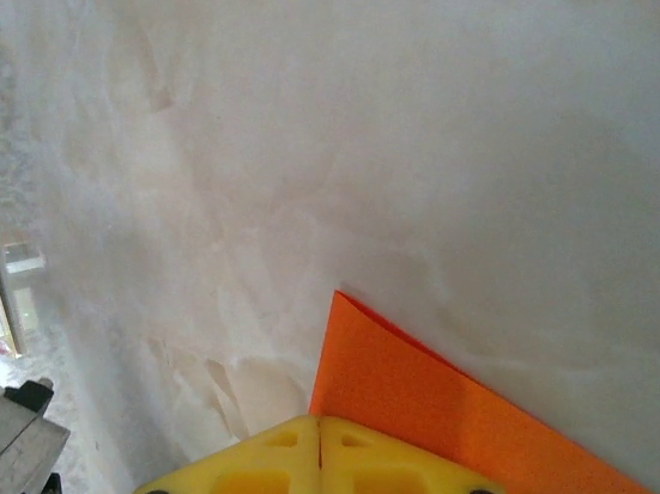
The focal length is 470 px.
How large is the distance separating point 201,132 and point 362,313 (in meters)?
0.056

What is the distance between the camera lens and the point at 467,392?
6.8 centimetres

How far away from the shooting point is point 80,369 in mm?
212

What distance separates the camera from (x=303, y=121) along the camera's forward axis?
0.270 ft

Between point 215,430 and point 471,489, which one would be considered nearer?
point 471,489

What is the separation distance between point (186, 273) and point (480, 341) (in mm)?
82

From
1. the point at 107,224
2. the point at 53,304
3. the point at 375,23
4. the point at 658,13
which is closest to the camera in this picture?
the point at 658,13

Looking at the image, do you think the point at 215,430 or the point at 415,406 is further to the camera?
the point at 215,430

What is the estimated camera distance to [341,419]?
0.087 meters

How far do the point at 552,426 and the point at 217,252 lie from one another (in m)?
0.077

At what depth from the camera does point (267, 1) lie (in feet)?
0.272

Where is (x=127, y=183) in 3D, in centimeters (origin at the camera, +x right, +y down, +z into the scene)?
(-5.9, -1.9, 13.7)

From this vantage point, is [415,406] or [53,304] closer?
[415,406]

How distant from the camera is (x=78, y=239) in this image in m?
0.178

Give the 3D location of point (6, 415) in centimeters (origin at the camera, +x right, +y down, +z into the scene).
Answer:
(-8.1, 4.2, 11.2)

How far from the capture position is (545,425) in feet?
0.200

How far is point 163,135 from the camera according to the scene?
117mm

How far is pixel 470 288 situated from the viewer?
66mm

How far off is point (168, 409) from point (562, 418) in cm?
12.5

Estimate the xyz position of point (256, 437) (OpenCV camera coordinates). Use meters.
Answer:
(-0.013, 0.033, 0.079)

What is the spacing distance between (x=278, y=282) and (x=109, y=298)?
100 mm

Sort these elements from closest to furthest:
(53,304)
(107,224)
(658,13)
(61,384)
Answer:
(658,13)
(107,224)
(53,304)
(61,384)

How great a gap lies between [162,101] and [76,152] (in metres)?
0.067
